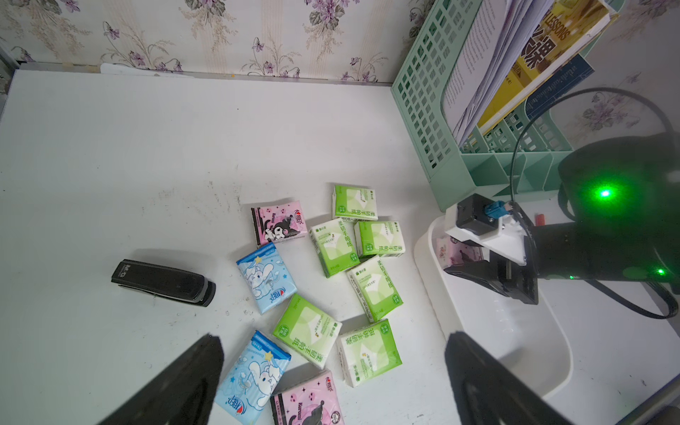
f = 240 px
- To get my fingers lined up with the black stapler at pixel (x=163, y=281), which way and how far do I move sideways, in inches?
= 7.7 left
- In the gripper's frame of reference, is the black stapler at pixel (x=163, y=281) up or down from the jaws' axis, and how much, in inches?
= 4.1 down
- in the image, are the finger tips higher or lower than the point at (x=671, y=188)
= lower
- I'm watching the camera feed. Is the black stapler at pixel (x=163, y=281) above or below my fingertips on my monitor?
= above
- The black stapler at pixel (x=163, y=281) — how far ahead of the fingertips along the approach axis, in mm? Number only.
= 145
